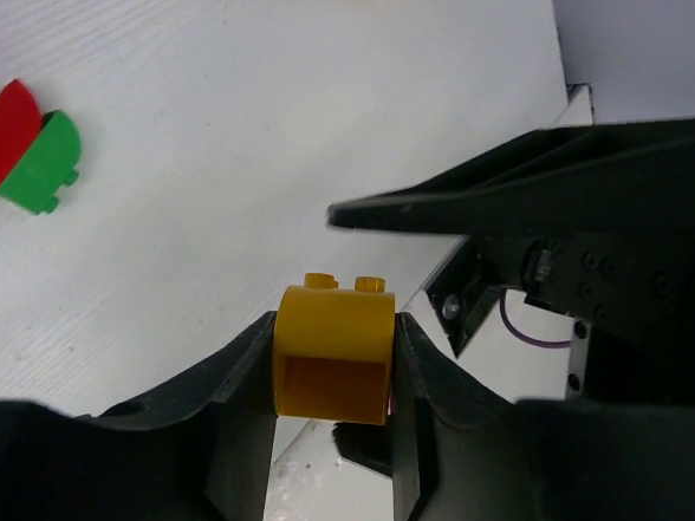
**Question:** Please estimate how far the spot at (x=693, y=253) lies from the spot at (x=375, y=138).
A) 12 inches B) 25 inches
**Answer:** A)

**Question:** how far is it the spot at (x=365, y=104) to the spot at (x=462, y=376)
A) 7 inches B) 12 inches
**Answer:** B)

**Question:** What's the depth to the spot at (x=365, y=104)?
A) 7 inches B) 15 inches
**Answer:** B)

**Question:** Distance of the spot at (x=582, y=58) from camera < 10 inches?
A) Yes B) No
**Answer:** B)

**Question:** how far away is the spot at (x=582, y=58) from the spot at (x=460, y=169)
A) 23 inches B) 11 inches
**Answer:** A)

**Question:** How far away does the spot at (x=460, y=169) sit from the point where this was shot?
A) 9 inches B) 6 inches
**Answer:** B)

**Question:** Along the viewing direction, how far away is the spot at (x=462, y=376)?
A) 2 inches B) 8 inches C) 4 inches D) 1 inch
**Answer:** C)

